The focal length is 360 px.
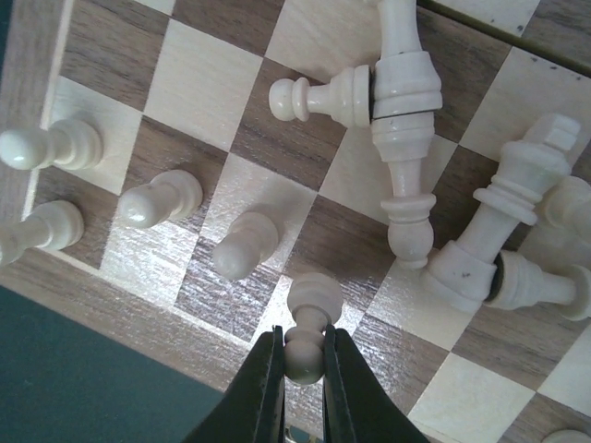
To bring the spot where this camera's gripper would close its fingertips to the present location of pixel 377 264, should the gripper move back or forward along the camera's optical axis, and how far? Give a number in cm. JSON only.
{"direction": "forward", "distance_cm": 1.9}

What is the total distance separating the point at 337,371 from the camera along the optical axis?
0.07 meters

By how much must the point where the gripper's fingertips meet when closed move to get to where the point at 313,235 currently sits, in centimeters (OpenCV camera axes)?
(0.4, -2.9, 2.0)

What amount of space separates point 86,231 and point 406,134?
112mm

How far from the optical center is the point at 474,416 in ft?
0.40

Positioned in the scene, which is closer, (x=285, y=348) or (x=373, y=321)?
(x=285, y=348)

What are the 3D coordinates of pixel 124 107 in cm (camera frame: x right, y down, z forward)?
(-5.4, -3.7, 11.5)

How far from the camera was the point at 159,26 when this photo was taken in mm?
107

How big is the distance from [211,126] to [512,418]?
138mm

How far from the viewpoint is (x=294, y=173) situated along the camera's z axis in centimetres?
11.2

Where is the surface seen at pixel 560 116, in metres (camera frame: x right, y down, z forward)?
(0.064, -0.025, 0.085)

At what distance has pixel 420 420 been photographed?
0.13 metres

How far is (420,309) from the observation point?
116mm

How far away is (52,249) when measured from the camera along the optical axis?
0.436 feet

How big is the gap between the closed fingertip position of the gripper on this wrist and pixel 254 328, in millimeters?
36

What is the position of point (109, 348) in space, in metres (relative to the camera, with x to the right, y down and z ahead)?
(-0.087, 0.060, 0.171)

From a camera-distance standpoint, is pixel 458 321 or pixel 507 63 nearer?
pixel 507 63

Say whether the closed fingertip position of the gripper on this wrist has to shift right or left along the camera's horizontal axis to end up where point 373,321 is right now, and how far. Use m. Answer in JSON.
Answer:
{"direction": "right", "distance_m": 0.024}

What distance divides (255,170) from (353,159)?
30 millimetres

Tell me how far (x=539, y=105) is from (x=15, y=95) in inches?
6.36

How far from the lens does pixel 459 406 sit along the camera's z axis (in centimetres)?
12.3

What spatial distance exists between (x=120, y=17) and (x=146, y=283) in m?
0.09

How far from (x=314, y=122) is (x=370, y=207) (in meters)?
0.03

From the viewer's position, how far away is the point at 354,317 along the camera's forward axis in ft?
0.40
